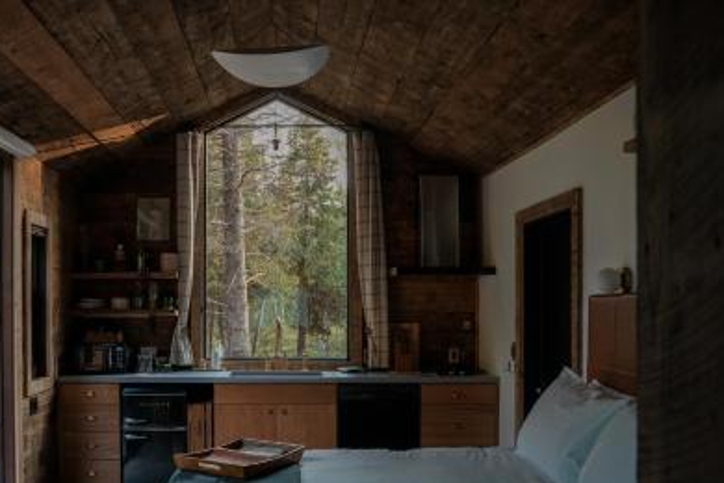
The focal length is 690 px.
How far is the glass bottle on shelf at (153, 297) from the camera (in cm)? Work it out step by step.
Endpoints: (153, 281), (153, 310)
Real span ≈ 22.9 cm
Apparent span = 310 − 281 = 29 px
Distance from the camera = focal length × real span ÷ apparent span = 690 × 22.9 ÷ 29 = 544.9 cm
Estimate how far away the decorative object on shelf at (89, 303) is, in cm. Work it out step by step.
Endpoints: (76, 303), (104, 303)
Real span ≈ 22.1 cm
Apparent span = 104 − 76 = 28 px
Distance from the camera = focal length × real span ÷ apparent span = 690 × 22.1 ÷ 28 = 544.6 cm
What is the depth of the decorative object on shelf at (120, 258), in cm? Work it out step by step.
Endpoints: (120, 242), (120, 271)
Real span ≈ 23.1 cm
Apparent span = 271 − 242 = 29 px
Distance from the camera = focal length × real span ÷ apparent span = 690 × 23.1 ÷ 29 = 549.6 cm
